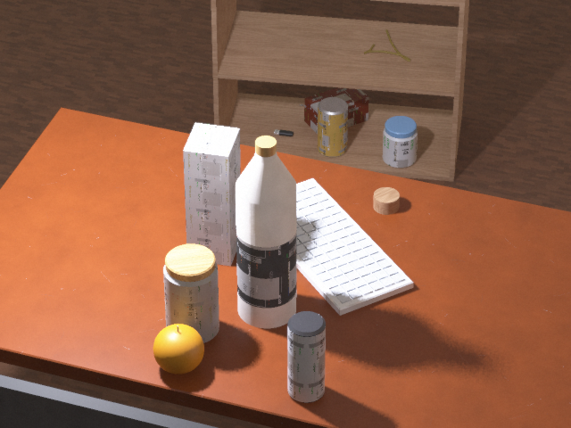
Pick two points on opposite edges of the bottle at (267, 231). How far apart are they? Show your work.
Real span: about 8.6 cm
Opposite edges: (236, 231), (296, 231)
Apparent span = 296 - 236 = 60 px
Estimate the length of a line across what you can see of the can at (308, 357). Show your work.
Real span: about 5.3 cm
Opposite edges: (287, 357), (325, 357)
Apparent span = 325 - 287 = 38 px
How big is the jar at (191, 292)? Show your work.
Real span: about 12.1 cm
Opposite edges: (190, 243), (192, 326)
Apparent span = sqrt((192 - 190)^2 + (326 - 243)^2) = 83 px
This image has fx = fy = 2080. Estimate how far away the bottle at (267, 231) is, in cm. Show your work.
Depth = focal length * real span / apparent span = 2080 * 8.6 / 60 = 298.1 cm
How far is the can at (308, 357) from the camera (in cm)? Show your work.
Depth = focal length * real span / apparent span = 2080 * 5.3 / 38 = 290.1 cm
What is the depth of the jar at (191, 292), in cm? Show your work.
Depth = focal length * real span / apparent span = 2080 * 12.1 / 83 = 303.2 cm
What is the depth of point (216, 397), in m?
2.97
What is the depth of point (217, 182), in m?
3.10
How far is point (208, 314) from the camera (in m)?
3.02
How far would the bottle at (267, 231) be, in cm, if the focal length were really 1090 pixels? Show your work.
Depth = focal length * real span / apparent span = 1090 * 8.6 / 60 = 156.2 cm
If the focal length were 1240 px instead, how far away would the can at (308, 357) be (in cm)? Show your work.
Depth = focal length * real span / apparent span = 1240 * 5.3 / 38 = 172.9 cm
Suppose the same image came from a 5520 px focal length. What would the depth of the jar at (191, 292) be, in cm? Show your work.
Depth = focal length * real span / apparent span = 5520 * 12.1 / 83 = 804.7 cm
